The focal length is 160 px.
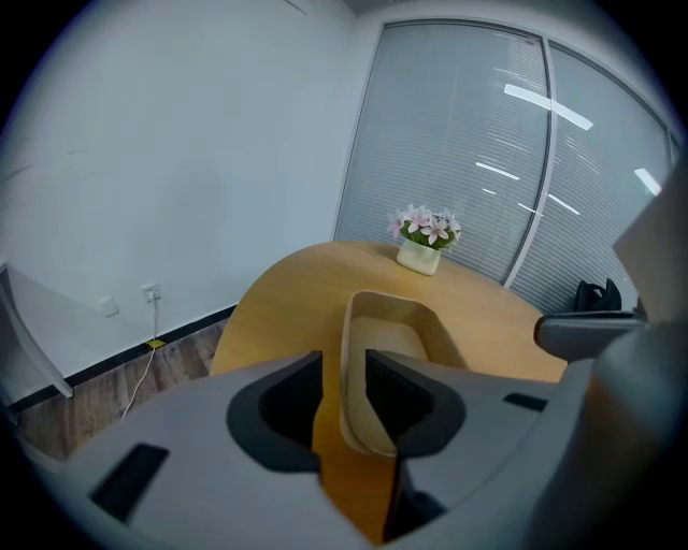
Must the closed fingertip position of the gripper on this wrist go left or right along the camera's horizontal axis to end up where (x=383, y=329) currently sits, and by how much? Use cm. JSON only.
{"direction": "right", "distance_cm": 3.3}

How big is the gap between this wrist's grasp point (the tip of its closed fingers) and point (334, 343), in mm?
65

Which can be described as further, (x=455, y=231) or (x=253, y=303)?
(x=455, y=231)

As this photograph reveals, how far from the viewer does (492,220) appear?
1.905 feet

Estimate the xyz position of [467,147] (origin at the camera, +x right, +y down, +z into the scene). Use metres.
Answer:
(0.572, -0.597, 0.537)

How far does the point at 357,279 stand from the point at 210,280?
900 millimetres

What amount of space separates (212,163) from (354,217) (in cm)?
79.6

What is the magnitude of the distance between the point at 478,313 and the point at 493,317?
2.02 inches

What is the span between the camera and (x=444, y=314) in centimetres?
26.5

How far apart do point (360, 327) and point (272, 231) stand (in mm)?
953

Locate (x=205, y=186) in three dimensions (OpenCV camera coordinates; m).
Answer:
(-0.625, -0.394, 0.538)

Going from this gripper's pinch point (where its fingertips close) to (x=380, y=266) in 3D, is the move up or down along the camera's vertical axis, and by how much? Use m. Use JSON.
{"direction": "up", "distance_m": 0.072}

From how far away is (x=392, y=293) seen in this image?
293 millimetres

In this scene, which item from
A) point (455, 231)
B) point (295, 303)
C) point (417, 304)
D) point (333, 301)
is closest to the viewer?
point (417, 304)

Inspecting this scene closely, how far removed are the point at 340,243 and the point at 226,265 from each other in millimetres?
721

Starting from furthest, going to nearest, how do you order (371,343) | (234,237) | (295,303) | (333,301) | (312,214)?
1. (312,214)
2. (234,237)
3. (333,301)
4. (295,303)
5. (371,343)

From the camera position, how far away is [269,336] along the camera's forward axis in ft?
0.509

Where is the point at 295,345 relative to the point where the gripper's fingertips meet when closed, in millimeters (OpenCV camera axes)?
(-60, 20, 45)

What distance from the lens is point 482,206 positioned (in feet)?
1.941

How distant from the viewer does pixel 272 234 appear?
0.945 m

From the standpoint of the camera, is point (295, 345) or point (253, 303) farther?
point (253, 303)

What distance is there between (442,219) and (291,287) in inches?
16.74

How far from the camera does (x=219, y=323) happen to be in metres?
0.922

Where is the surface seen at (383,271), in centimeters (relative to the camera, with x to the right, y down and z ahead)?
(9.1, -0.7, 38.3)

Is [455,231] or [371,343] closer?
[371,343]

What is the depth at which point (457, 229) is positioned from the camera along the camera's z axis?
38.0 cm

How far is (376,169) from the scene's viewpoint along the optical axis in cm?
80.4
